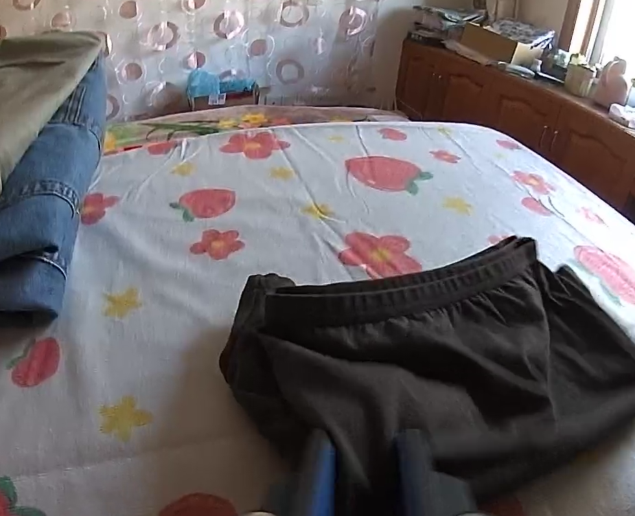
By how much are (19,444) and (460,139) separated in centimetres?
52.2

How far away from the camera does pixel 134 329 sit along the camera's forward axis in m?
0.211

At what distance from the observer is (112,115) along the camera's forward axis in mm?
1762

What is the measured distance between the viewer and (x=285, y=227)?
29.7 centimetres

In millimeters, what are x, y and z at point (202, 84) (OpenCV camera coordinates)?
(-539, -815, 1817)

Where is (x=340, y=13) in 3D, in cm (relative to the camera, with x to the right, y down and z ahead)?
(7.4, -123.2, 187.7)

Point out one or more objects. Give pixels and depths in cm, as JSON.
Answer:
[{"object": "strawberry-and-flower print blanket", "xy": [240, 201], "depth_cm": 32.3}]

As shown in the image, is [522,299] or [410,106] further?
[410,106]

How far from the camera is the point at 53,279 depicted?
0.687 feet

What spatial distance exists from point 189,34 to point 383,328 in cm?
200.2

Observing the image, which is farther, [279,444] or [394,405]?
[279,444]

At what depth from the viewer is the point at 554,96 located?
1.351 metres

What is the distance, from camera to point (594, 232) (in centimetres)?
35.0

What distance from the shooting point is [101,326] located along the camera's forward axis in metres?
0.211

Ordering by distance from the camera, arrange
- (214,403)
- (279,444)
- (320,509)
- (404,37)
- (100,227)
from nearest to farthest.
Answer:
(320,509)
(279,444)
(214,403)
(100,227)
(404,37)

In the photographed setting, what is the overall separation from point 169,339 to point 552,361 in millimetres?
195

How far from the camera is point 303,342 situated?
0.517 ft

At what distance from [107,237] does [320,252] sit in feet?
0.503
